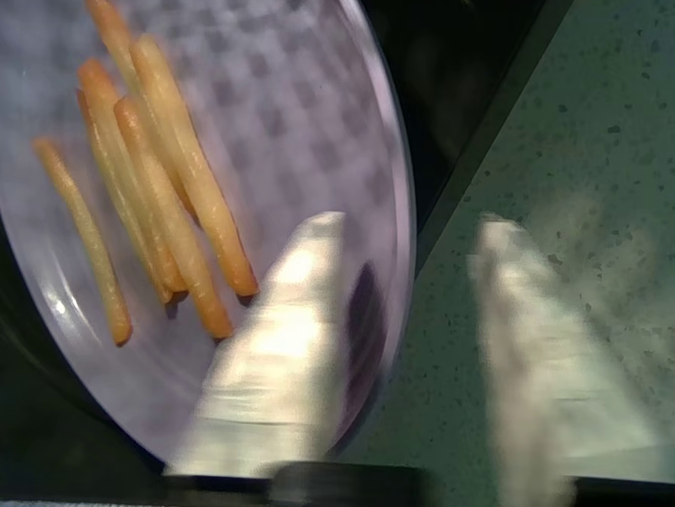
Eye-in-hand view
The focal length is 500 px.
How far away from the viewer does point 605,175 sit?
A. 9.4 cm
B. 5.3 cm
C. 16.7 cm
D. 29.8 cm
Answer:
C
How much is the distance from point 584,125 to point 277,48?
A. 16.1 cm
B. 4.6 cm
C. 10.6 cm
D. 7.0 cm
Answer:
C
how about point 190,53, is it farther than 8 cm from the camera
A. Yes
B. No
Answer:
A
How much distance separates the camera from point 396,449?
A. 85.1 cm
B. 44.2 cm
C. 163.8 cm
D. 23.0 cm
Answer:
D
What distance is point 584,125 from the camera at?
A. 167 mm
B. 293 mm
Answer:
A
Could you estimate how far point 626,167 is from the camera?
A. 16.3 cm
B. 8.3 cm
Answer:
A
